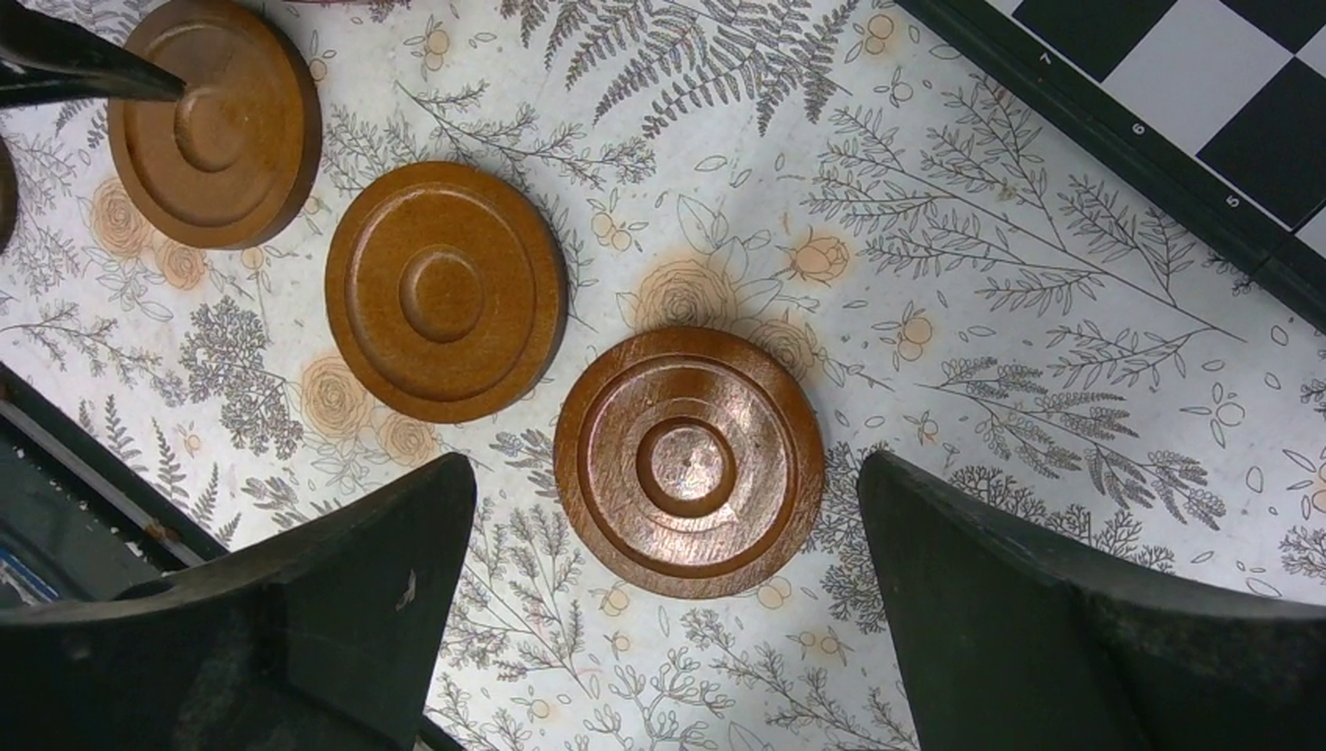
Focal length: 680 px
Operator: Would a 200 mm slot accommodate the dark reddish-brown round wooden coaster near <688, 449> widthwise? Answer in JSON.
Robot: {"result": true}
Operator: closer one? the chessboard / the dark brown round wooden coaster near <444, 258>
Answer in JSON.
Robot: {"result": "chessboard"}
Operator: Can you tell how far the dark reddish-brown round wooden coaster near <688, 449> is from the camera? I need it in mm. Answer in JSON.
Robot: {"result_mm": 271}
